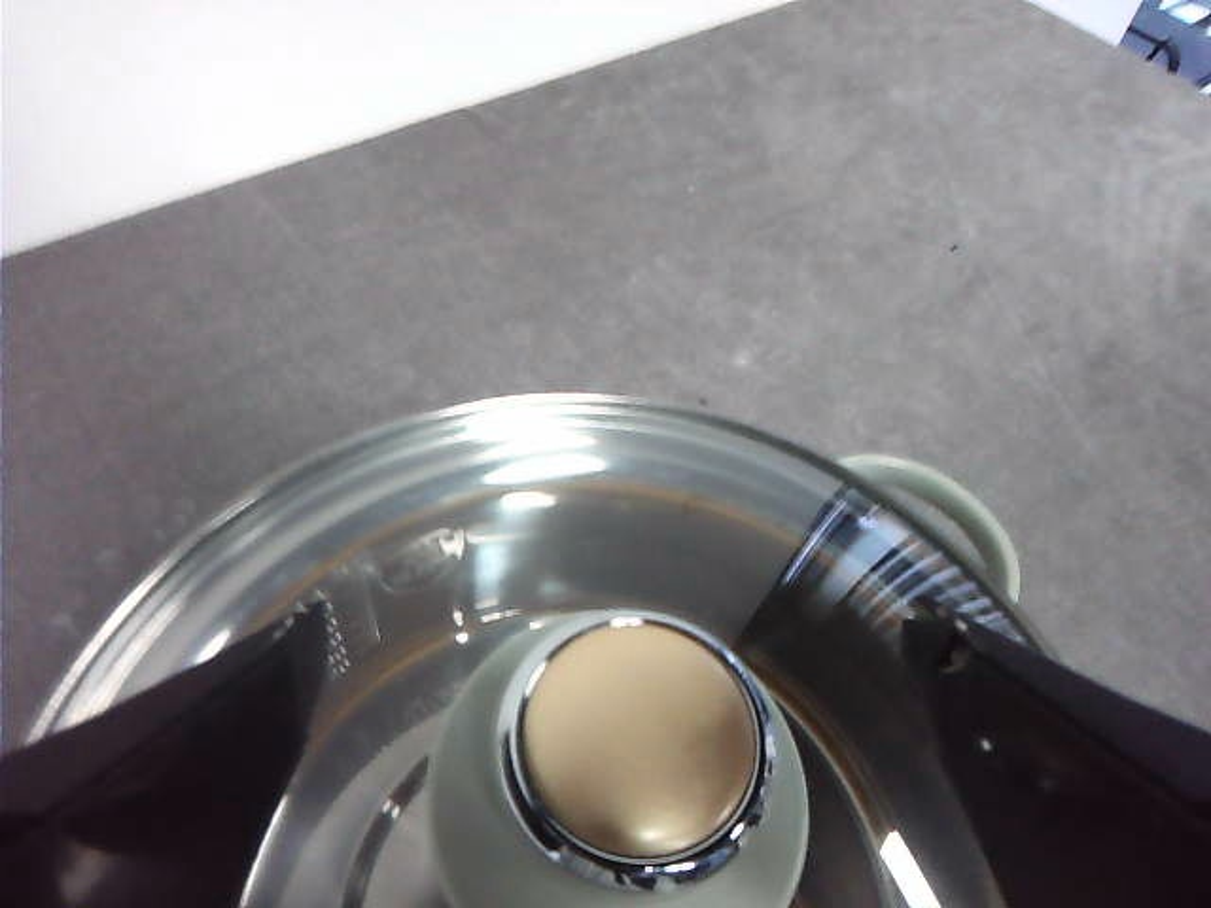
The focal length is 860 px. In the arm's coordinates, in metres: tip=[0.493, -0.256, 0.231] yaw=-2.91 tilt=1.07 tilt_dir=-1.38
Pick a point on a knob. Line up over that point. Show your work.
Knob: pixel (642, 744)
Where the gripper would land: (609, 689)
Gap right in the image: about 0.005 m
Gap up in the image: about -0.009 m
Image right, in the arm's axes = (cos(yaw), sin(yaw)) = (cos(-2.91), sin(-2.91)) = (-0.973, -0.230)
Image up, in the arm's axes = (-sin(yaw), cos(yaw)) = (0.230, -0.973)
Move = gap right * image right + gap up * image up = 0.005 * (-0.973, -0.230) + (-0.009) * (0.230, -0.973) = (-0.007, 0.008) m
New position = tip + move = (0.493, -0.256) + (-0.007, 0.008) = (0.486, -0.248) m
Distance to move = sqrt((-0.007)^2 + 0.008^2) = 0.011 m
Lined up already (within 0.02 m)? 0.011 < 0.02, so yes
